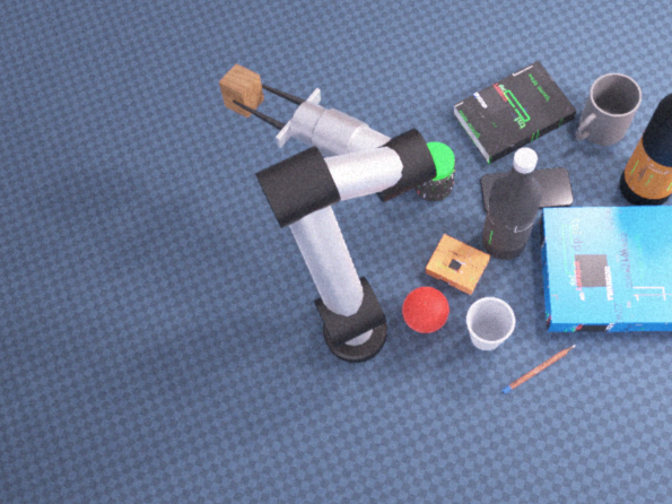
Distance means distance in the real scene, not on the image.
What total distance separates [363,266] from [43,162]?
2.112ft

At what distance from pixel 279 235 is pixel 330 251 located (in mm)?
336

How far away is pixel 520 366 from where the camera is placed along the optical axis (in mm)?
1303

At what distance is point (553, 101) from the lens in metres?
1.434

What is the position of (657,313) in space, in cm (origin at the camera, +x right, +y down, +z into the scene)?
(50.4, 9.6, 125.9)

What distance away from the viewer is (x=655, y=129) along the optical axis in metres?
1.189

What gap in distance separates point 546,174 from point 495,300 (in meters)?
0.288

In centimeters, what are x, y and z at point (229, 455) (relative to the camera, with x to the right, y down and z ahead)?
(-17.1, 32.8, 129.8)

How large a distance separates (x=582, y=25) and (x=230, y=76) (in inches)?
27.49

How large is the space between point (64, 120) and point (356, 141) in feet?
2.218

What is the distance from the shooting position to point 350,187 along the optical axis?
3.551ft

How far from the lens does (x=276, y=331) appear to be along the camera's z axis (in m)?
1.364

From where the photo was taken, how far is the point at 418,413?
4.242 ft

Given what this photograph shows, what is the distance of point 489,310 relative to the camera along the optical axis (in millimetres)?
1290

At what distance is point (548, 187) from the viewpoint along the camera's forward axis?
1401 mm

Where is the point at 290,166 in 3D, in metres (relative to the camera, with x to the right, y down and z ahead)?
(-0.057, -0.108, 1.027)

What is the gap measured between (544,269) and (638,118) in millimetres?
349

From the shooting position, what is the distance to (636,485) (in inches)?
48.12
